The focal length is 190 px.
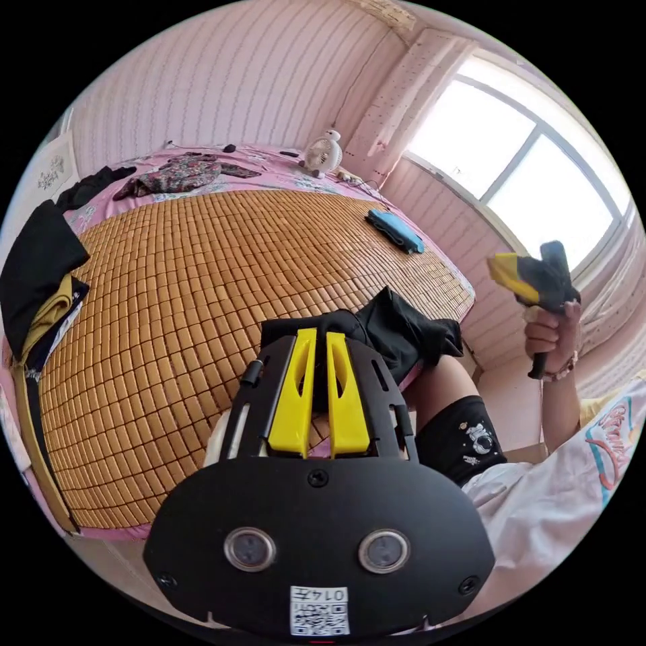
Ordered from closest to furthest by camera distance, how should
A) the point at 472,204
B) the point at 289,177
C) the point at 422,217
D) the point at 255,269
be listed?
the point at 255,269, the point at 289,177, the point at 472,204, the point at 422,217

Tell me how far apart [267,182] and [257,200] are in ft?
0.825

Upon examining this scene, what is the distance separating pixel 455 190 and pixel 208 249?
202.8 cm

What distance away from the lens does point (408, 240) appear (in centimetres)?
77.1

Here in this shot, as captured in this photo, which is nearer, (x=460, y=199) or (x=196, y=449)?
(x=196, y=449)

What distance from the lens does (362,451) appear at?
0.199 ft

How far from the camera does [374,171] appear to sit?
1.565 m

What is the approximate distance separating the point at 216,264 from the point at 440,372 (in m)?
0.660

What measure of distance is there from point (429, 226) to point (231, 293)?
1.950 m

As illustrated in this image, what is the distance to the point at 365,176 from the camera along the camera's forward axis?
1.655m

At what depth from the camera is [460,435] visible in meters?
0.308

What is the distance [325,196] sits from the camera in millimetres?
856

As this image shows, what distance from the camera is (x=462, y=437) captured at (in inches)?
11.91

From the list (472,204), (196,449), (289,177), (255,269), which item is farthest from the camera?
(472,204)

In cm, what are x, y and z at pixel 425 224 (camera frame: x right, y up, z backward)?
(100.6, 105.0, -157.5)

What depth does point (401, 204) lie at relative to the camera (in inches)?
65.72

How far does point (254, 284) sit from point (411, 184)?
6.706 feet

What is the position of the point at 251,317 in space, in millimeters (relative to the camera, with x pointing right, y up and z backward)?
(-153, 23, -374)

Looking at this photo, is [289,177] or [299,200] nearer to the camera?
[299,200]

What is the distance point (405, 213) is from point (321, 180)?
3.731 feet

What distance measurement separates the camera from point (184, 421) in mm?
234

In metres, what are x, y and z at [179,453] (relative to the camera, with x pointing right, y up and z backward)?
(-0.231, -0.196, -0.205)

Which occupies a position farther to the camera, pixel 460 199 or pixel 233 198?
pixel 460 199
